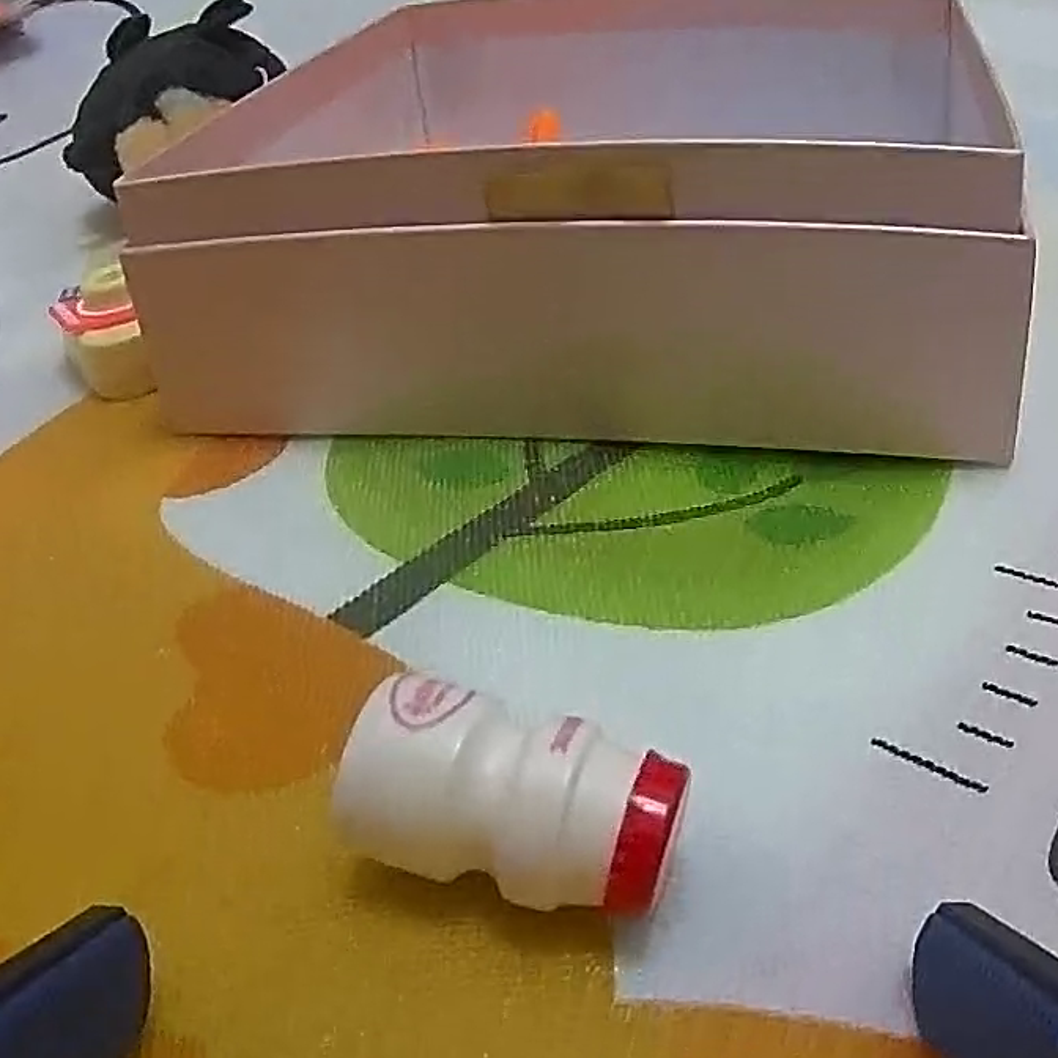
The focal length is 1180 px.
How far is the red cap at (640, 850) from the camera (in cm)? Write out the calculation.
Physical span ≈ 2.0 cm
Opposite edges: (622, 913), (668, 759)
Span in the image = sqrt((668 - 622)^2 + (913 - 759)^2) = 161 px
Distance from the camera = focal length * physical span / span in the image = 1180 * 2.0 / 161 = 14.7 cm
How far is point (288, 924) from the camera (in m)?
0.15
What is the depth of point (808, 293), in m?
0.21
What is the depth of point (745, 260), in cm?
21.3
